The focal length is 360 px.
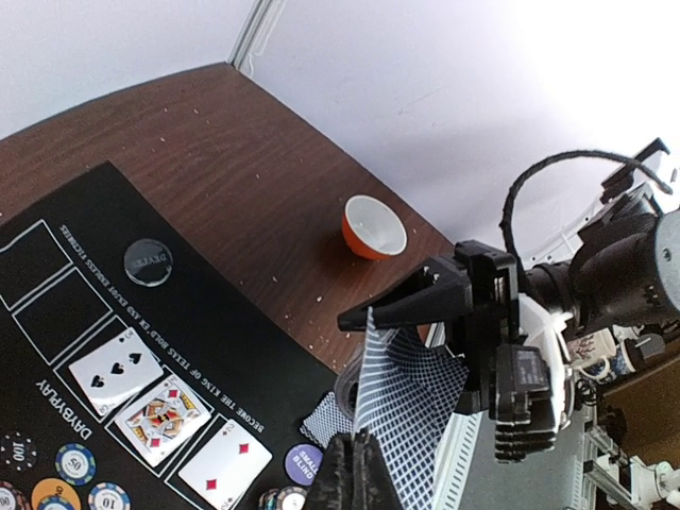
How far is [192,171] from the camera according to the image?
496 mm

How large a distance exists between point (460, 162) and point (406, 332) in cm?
61.4

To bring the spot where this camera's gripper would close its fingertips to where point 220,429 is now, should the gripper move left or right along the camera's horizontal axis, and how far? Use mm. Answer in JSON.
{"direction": "left", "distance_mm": 134}

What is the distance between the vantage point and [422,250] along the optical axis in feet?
2.31

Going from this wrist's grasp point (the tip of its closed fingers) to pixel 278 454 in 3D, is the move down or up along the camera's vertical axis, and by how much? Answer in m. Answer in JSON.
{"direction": "down", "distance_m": 0.150}

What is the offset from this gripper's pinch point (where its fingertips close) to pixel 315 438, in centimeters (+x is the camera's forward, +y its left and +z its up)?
(26.9, 3.9, -13.8)

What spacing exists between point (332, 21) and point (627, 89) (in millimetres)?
619

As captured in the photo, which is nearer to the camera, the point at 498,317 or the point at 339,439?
the point at 339,439

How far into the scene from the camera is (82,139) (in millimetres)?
410

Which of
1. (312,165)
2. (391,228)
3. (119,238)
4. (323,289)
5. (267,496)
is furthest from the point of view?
(312,165)

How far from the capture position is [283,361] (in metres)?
0.41

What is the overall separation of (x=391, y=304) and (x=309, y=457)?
0.824 feet

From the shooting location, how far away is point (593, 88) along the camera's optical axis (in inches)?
20.22

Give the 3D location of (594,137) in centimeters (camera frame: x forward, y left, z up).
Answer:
(56.2, -48.2, 25.3)

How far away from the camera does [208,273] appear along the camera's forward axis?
1.367 feet

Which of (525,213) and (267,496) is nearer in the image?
(267,496)

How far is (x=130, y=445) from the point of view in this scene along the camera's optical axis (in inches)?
10.53

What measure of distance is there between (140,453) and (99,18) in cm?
58.2

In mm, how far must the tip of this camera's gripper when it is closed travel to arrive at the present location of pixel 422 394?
79

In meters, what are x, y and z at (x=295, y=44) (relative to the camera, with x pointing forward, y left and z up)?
(0.706, 0.124, 0.507)

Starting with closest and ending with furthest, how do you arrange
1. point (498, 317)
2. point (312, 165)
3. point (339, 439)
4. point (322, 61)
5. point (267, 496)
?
point (339, 439)
point (498, 317)
point (267, 496)
point (312, 165)
point (322, 61)

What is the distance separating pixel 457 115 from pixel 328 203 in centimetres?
32.5

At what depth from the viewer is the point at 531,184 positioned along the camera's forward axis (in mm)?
671

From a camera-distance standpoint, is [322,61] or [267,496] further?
[322,61]

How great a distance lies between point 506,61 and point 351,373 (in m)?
0.66

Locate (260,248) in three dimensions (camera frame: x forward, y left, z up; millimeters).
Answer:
(490, 125, 25)

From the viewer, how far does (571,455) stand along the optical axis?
596mm
